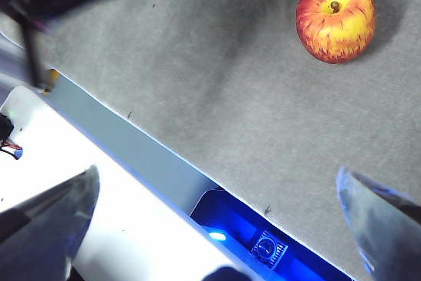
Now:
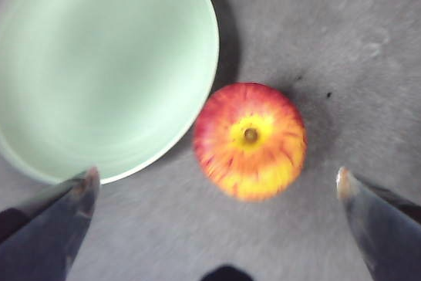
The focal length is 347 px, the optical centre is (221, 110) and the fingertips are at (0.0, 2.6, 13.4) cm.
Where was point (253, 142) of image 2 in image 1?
[337, 9]
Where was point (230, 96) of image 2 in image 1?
out of view
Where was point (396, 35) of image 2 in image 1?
out of view
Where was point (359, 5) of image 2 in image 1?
out of view
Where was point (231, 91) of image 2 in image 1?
out of view
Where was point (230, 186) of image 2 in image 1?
[325, 36]
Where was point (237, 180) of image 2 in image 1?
[329, 30]
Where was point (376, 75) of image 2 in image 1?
out of view
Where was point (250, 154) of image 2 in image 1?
[336, 15]
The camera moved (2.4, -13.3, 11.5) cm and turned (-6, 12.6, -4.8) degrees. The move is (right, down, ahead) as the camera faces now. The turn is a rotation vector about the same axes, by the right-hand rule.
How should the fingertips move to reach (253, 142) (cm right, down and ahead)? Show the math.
Same point in image 1: (337, 9)
Lens distortion: small
Without the rotation = (337, 9) rotated by (6, -12.6, 4.8) degrees = (269, -19)
Disparity in y = -19 - 142 = -161 px
Pixels from centre = -19 - 110 = -129 px
Depth = (focal length × move down - pixels from centre × move ahead) / disparity = (347 × (-13.3) - (-129) × 11.5) / (-161) = (-4615.1 - (-1483.5)) / (-161) = -3131.6 / (-161) = 19.5 cm
Right of the camera = (x - centre x) × depth / focal length = (253 - 221) × 19.5 / 347 = 1.8 cm
Down from the camera = (y - centre y) × depth / focal length = (142 - 110) × 19.5 / 347 = 1.8 cm
From the fingertips = (right, down, depth) - fingertips = (1.8, 1.8, 19.5) - (0.0, 2.6, 13.4) = (1.8, -0.8, 6.1) cm
If I closed now, would that point be between the fingertips? no
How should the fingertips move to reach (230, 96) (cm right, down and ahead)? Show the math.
Same point in image 1: out of view, so can't triangulate
Depth ≈ 20.2 cm
Right of the camera = (x - centre x) × depth / focal length = (230 - 221) × 20.2 / 347 = 0.5 cm
Down from the camera = (y - centre y) × depth / focal length = (96 - 110) × 20.2 / 347 = -0.8 cm
From the fingertips = (right, down, depth) - fingertips = (0.5, -0.8, 20.2) - (0.0, 2.6, 13.4) = (0.5, -3.4, 6.8) cm
If I closed now, would that point be between the fingertips? no
